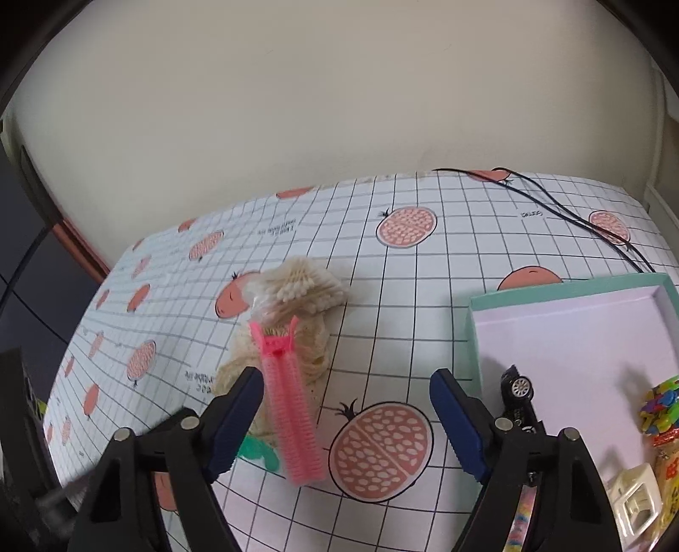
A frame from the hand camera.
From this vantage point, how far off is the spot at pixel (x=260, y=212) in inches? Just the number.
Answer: 15.2
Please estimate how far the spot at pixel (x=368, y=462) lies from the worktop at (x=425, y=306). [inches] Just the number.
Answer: 4.8
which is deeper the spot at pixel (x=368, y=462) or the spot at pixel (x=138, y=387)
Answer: spot at pixel (x=138, y=387)
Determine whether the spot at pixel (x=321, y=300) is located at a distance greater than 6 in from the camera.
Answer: yes
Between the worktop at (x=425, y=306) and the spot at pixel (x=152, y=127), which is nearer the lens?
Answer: worktop at (x=425, y=306)
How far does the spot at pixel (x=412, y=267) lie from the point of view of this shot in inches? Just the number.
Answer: 8.9
